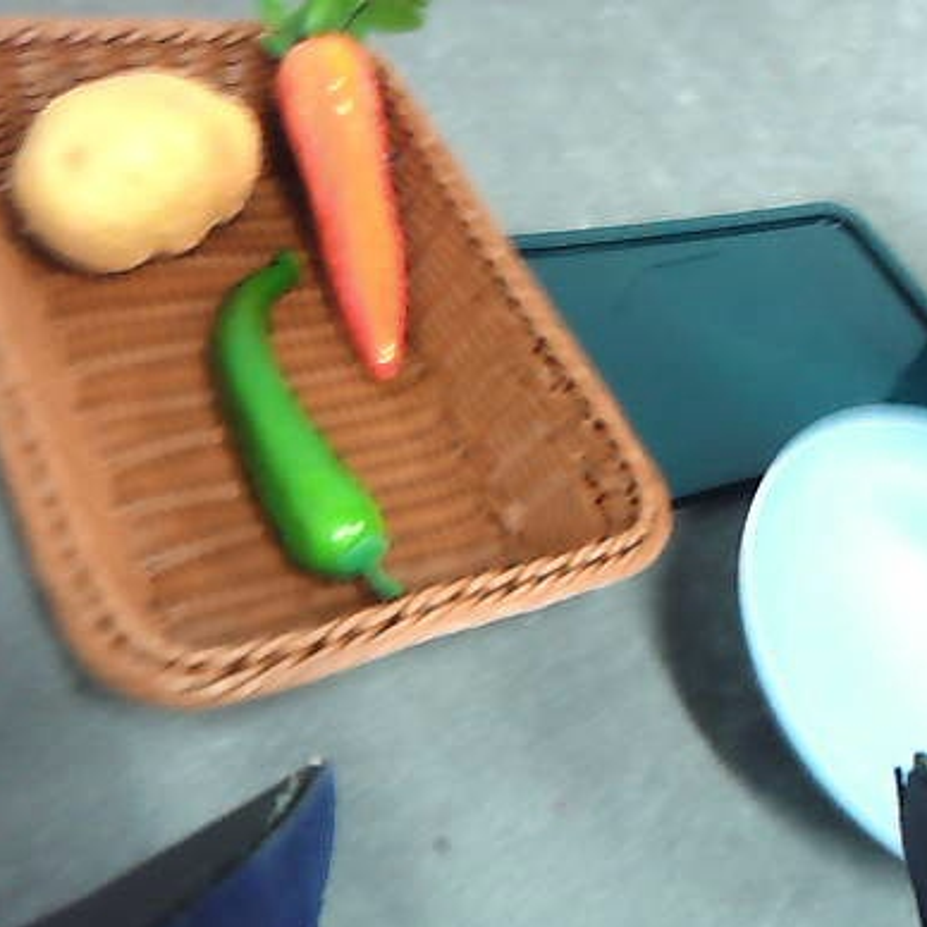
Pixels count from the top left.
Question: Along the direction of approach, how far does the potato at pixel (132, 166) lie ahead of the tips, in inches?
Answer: 12.1

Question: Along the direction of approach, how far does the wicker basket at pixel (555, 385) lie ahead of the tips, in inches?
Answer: 11.8

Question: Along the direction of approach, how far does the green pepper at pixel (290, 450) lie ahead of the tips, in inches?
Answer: 9.9

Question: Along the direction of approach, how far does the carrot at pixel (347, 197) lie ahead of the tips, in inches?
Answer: 13.8

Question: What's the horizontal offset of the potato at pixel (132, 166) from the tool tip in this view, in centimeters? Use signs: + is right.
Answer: -17.5

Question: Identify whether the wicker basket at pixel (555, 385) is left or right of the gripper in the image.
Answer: left

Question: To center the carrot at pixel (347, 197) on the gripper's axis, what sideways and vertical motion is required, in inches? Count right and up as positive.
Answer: -4.3, 2.4

